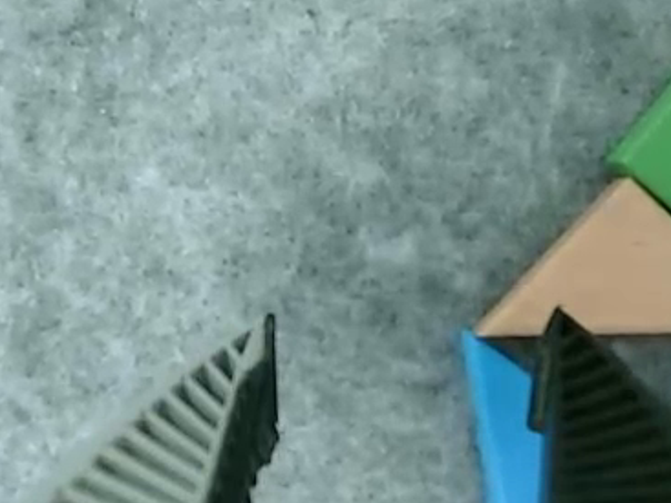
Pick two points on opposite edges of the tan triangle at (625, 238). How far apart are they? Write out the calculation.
Real size ≈ 2.4 cm
Edge pixels: (624, 180), (628, 333)
Size in pixels = √((628 − 624)² + (333 − 180)²) = 153 px
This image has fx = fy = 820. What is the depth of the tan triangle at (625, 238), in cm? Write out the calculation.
Depth = focal length × real size ÷ size in pixels = 820 × 2.4 ÷ 153 = 12.9 cm
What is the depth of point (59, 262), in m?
0.138
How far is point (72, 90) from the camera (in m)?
0.136
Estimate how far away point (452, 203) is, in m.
0.136
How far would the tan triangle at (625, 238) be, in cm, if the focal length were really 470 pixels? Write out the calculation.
Depth = focal length × real size ÷ size in pixels = 470 × 2.4 ÷ 153 = 7.4 cm
